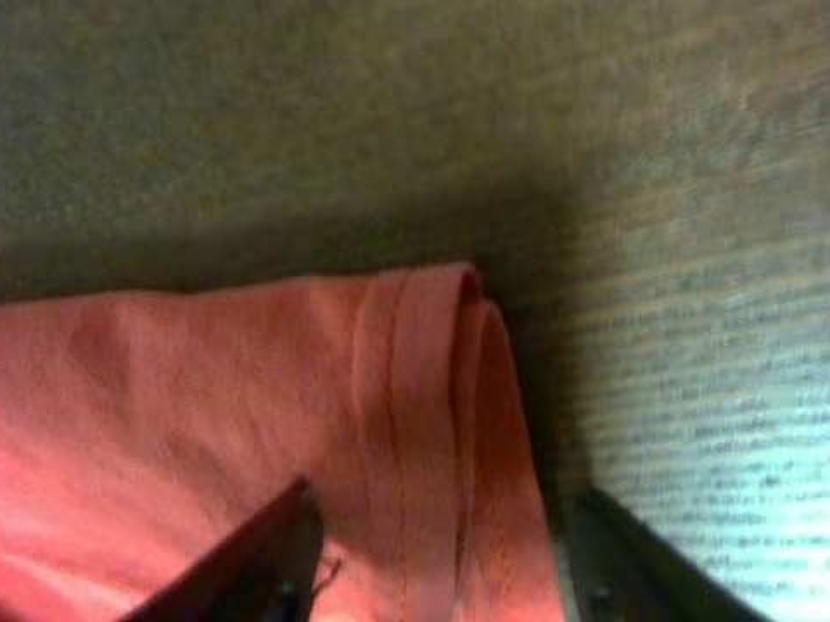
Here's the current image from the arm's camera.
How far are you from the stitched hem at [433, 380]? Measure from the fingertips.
1.0 inches, roughly.

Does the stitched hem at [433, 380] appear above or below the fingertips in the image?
In the image, the stitched hem at [433, 380] is above the fingertips.

